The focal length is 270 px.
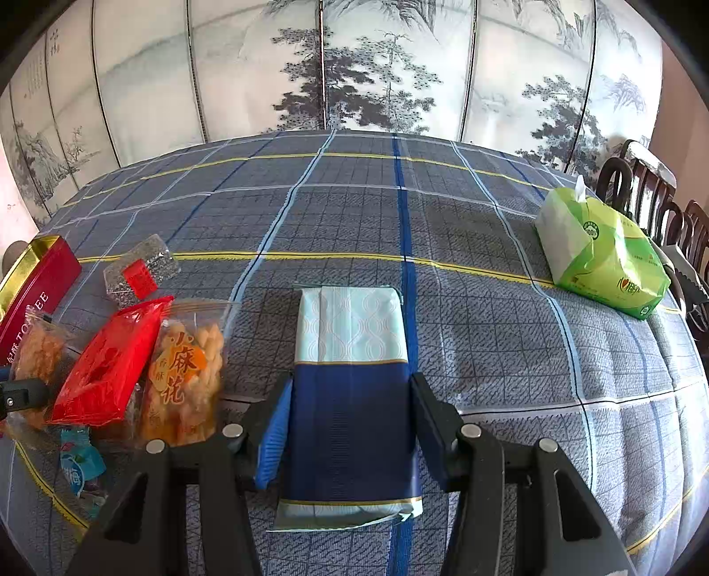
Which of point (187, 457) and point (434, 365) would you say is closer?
point (187, 457)

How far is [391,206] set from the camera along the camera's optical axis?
0.231 metres

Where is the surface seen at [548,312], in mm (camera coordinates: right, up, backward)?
(138, -4, -152)

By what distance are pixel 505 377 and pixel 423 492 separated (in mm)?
73

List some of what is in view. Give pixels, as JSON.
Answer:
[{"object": "green tissue pack", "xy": [598, 261]}]

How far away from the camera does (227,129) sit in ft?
2.603

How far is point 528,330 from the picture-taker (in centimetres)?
14.3

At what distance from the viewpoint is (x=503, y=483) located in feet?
0.162

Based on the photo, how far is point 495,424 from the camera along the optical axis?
0.356 feet

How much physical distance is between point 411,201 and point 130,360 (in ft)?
0.824

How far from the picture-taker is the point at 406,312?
6.08 inches

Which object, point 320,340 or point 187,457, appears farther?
point 320,340

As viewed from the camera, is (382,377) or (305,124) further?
(305,124)

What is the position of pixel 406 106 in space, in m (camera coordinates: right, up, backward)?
(0.191, 0.671, -0.718)

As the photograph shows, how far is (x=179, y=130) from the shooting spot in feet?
2.487

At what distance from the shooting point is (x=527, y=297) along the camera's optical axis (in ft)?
0.530

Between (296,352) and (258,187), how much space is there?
22.0 cm
